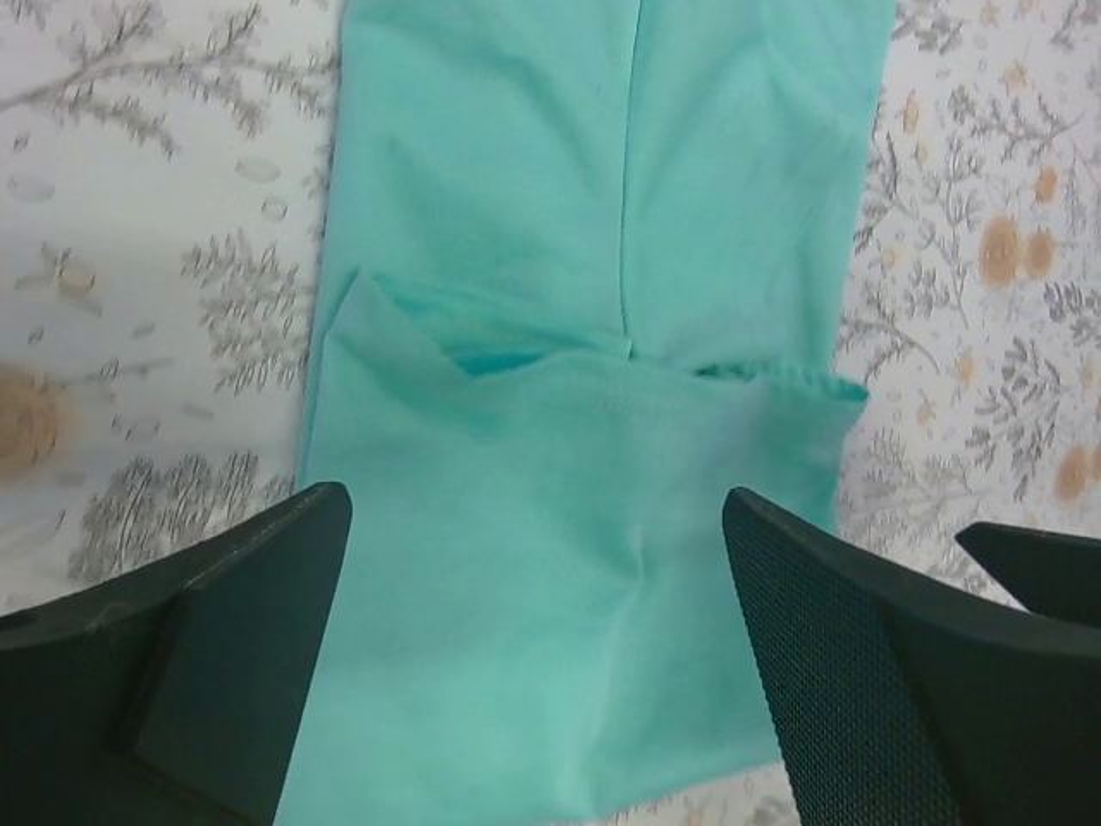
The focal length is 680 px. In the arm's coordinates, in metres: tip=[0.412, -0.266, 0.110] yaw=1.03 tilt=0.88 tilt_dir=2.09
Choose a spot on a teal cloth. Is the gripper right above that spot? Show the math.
Teal cloth: pixel (594, 198)
Spot straight below the gripper: (408, 446)
Error right in the picture ≈ 0.074 m
Error up in the picture ≈ 0.084 m
Picture right, in the arm's axes = (cos(yaw), sin(yaw)) = (cos(1.03), sin(1.03)) = (0.515, 0.857)
Picture up, in the arm's axes = (-sin(yaw), cos(yaw)) = (-0.857, 0.515)
Move = error right × picture right + error up × picture up = 0.074 × (0.515, 0.857) + 0.084 × (-0.857, 0.515) = (-0.034, 0.107) m
Goal = tip + move = (0.412, -0.266) + (-0.034, 0.107) = (0.378, -0.159) m
Distance to move = √((-0.034)² + 0.107²) = 0.112 m
Lined up (within 0.02 m)? 0.112 ≥ 0.02, so no
